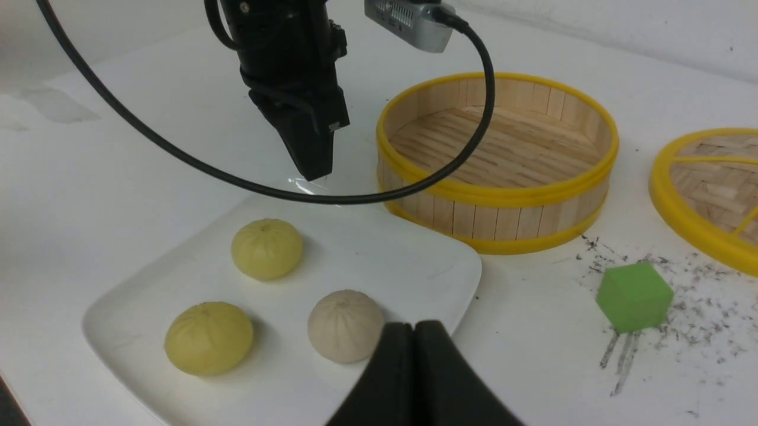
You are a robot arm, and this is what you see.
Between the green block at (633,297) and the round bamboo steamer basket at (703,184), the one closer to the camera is the green block.
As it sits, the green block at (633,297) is 3.4 cm tall.
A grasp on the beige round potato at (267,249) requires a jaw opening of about 5.5 cm.
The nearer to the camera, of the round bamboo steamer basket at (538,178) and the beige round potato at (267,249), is the beige round potato.
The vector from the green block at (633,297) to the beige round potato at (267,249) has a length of 26.5 cm.
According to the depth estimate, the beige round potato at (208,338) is 34.7 cm from the camera.
